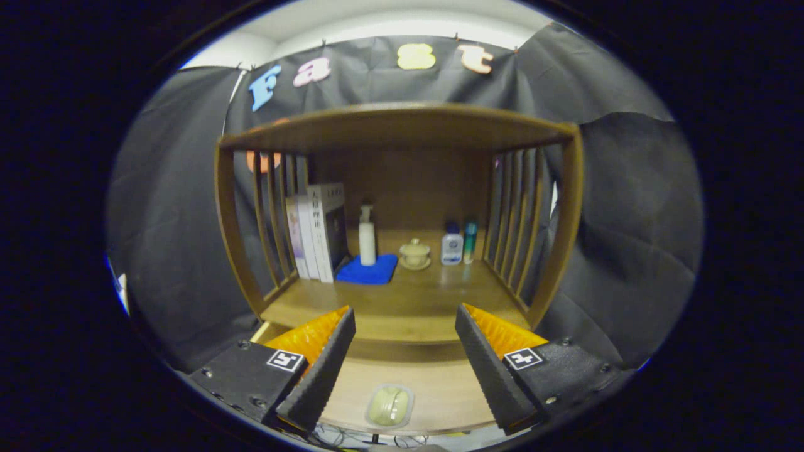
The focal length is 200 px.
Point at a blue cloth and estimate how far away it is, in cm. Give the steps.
Pixel: (375, 275)
Opposite edges: (341, 269), (394, 269)
Size in the image = 394 − 341 = 53 px
Real size ≈ 13.7 cm
Distance from the camera = focal length × real size ÷ size in the image = 200 × 13.7 ÷ 53 = 51.7 cm
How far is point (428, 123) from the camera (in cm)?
27.1
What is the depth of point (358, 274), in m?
0.484
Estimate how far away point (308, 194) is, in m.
0.402
